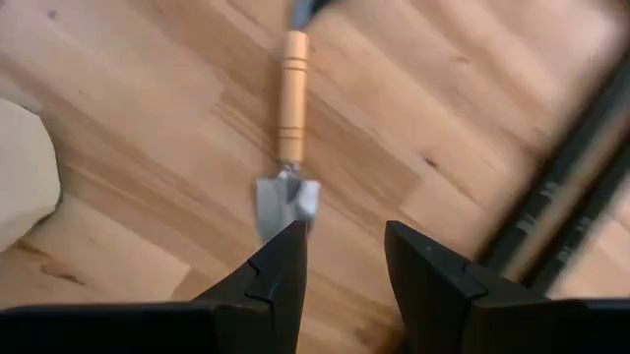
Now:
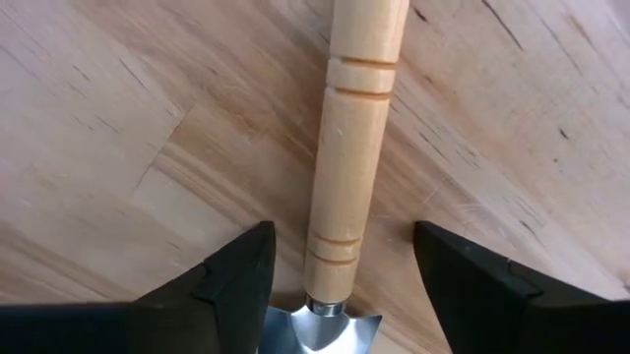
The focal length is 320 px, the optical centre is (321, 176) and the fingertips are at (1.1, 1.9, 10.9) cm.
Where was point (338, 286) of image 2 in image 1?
[295, 151]
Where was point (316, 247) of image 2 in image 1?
[279, 132]
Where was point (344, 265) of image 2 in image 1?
[296, 140]
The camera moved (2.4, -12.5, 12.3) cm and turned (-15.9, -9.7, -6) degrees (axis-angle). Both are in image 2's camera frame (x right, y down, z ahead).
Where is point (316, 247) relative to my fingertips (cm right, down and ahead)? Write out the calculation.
Same point in image 1: (279, 132)
Lens distortion: small
Without the rotation = (279, 132) rotated by (15.9, 9.7, 6) degrees = (343, 34)
Parallax in y = 34 - 247 = -213 px
Pixels from centre = 34 - 176 = -142 px
Depth = (focal length · move down - pixels from centre · move ahead) / parallax = (320 · (-12.5) - (-142) · 12.3) / (-213) = (-4000 - (-1746.6)) / (-213) = -2253.4 / (-213) = 10.6 cm
Right of the camera = (x - centre x) · depth / focal length = (316 - 321) · 10.6 / 320 = -0.2 cm
Down from the camera = (y - centre y) · depth / focal length = (247 - 176) · 10.6 / 320 = 2.4 cm
Offset = (right, down, depth) - fingertips = (-0.2, 2.4, 10.6) - (1.1, 1.9, 10.9) = (-1.3, 0.5, -0.3) cm
Between the fingers? yes
